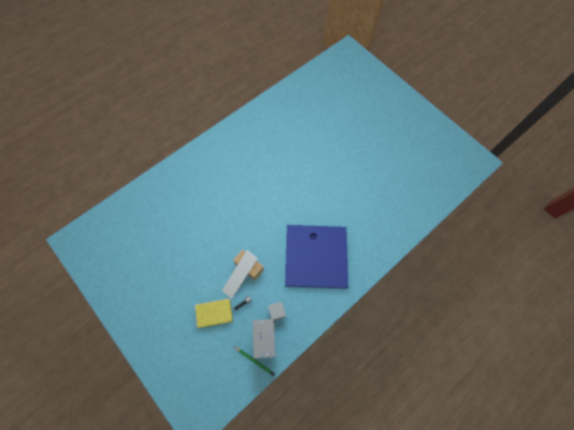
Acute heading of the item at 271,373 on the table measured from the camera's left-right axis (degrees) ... 33
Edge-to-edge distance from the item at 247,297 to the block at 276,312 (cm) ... 5.2
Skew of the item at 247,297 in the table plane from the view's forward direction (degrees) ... 51
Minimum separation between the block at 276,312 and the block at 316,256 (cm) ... 5.5
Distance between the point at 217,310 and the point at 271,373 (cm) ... 23.9
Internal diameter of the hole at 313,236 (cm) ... 2.5
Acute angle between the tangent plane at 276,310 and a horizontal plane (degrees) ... 0
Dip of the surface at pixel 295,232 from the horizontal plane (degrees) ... 0
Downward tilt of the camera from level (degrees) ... 69
